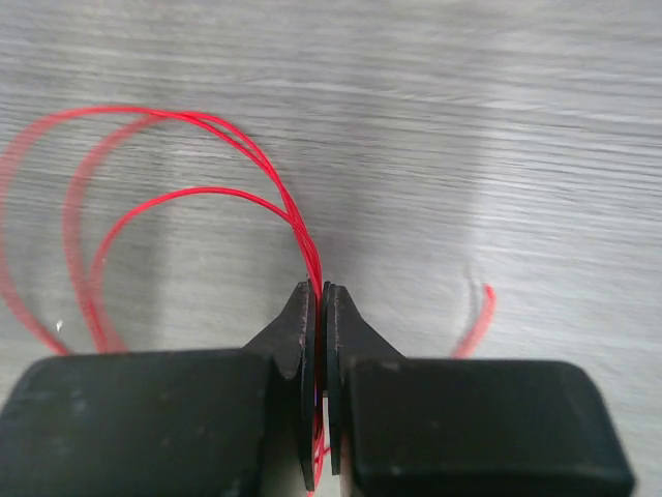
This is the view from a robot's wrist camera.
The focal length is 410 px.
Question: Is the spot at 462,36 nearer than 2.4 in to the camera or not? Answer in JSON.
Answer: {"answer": false}

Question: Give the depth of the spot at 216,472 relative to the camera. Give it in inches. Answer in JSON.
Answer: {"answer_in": 1.1}

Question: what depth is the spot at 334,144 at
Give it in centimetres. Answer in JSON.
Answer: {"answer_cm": 15.4}

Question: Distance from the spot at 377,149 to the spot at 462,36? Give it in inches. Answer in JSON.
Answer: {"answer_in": 2.0}

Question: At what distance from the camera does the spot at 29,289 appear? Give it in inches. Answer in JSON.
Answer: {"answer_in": 6.7}

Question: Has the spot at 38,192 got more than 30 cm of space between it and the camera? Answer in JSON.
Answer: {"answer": false}

